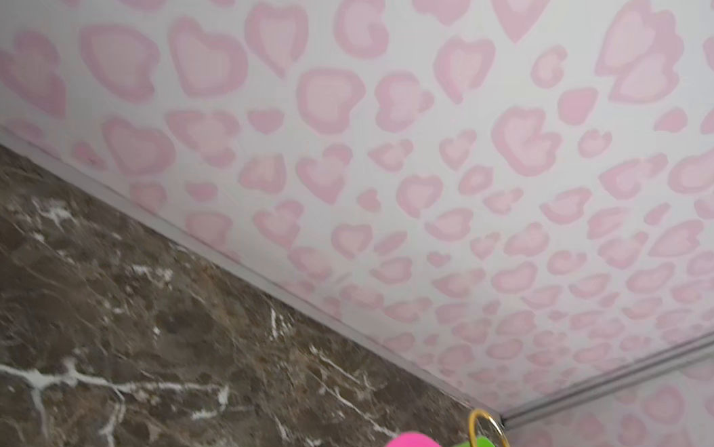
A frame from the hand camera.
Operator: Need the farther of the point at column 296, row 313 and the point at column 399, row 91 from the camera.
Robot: point at column 296, row 313
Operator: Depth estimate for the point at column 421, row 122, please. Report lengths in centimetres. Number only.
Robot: 51.4
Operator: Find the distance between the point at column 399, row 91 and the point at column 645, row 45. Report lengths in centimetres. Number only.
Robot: 25.1
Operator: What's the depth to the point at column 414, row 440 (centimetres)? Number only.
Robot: 20.0
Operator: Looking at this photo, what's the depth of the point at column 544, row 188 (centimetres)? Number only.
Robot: 58.0
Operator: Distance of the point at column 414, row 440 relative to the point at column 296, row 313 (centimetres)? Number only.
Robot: 46.1
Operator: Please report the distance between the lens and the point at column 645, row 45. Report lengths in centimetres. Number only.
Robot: 46.9
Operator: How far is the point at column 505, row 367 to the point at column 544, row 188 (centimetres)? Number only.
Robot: 42.1
